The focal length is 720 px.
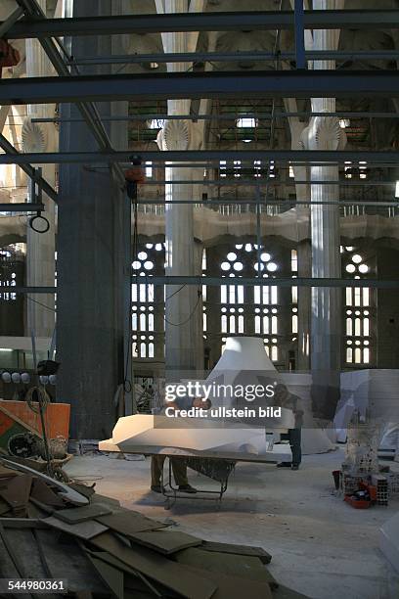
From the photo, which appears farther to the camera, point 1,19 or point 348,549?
point 1,19

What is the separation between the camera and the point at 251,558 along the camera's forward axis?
22.0 feet

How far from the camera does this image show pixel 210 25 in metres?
8.78

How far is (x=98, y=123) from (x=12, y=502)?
812 cm

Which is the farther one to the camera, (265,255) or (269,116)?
(265,255)

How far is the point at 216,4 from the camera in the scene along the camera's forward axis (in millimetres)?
36938

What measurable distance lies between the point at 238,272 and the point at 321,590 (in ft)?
123

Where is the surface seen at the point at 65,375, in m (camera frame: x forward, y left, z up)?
(15.58, 2.92, -1.64)

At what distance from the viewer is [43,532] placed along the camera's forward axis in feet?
20.6

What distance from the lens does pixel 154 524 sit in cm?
689

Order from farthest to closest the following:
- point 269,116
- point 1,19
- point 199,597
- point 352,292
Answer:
point 352,292 > point 1,19 > point 269,116 > point 199,597

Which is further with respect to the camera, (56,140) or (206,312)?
(206,312)

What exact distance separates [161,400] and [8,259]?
27.9m

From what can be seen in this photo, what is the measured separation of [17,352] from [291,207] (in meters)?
17.3

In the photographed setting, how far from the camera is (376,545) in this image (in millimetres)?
7723

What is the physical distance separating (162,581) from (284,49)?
37.6m

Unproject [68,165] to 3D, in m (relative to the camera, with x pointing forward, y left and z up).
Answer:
(15.90, 2.89, 2.96)

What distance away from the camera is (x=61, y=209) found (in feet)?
51.5

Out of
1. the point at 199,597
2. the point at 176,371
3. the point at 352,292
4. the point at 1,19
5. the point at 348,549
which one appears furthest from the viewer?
the point at 352,292

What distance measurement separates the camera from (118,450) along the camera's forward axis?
32.1 ft

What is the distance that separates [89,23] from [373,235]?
28.5 m

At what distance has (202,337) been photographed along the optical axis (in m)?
39.7

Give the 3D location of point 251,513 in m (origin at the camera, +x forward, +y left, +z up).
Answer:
(9.32, -0.68, -2.77)
